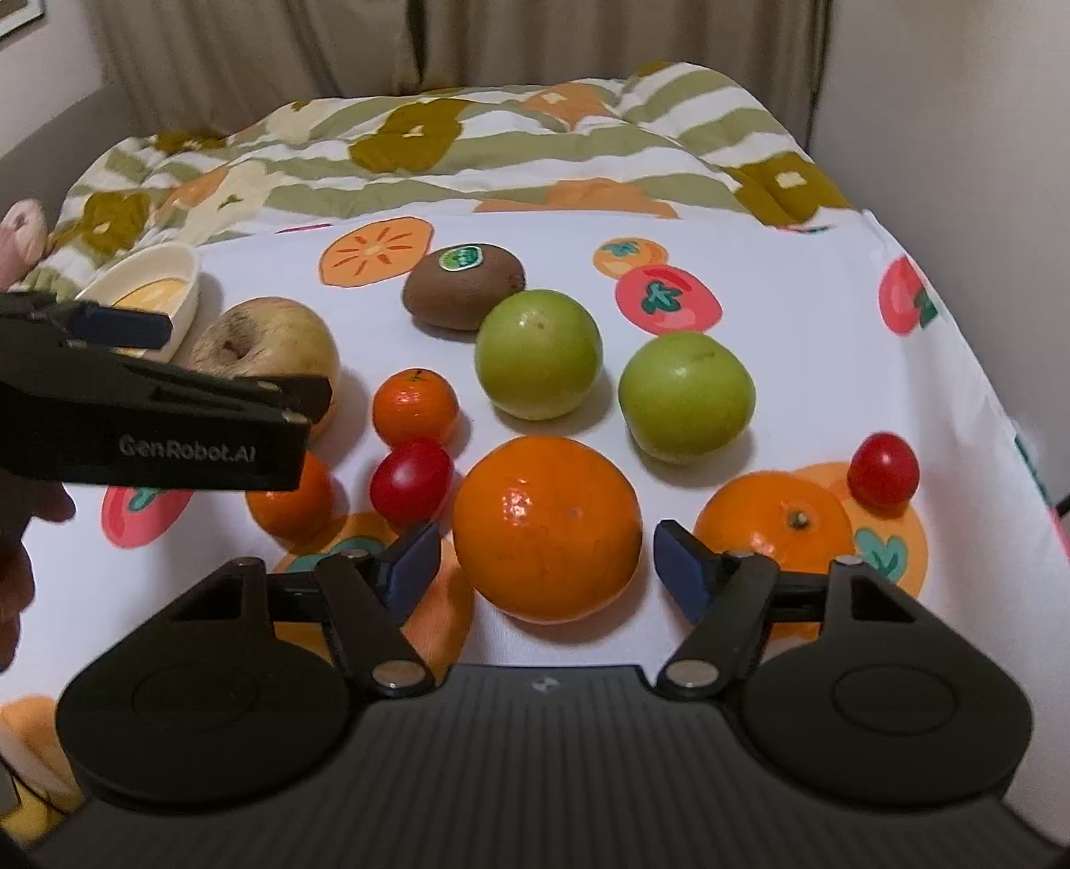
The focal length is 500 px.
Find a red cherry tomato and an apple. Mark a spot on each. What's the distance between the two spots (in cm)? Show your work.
Red cherry tomato: at (410, 484), depth ≈ 17.9 cm
Apple: at (685, 396), depth ≈ 17.4 cm
Gap across the image ≈ 10.5 cm
Depth gap = 17.9 - 17.4 = 0.5 cm
Straight-line distance = sqrt(gap across the image^2 + depth gap^2) = sqrt(10.5^2 + 0.5^2) = 10.5 cm
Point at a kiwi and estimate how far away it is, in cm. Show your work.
Location: (455, 285)
Opposite edges: (420, 321), (501, 248)
Span in pixels = sqrt((501 - 420)^2 + (321 - 248)^2) = 109 px
Real span ≈ 5.6 cm
Distance = focal length * real span / span in pixels = 500 * 5.6 / 109 = 25.7 cm
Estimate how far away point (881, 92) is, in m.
0.70
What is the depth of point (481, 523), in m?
0.12
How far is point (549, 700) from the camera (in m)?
0.05
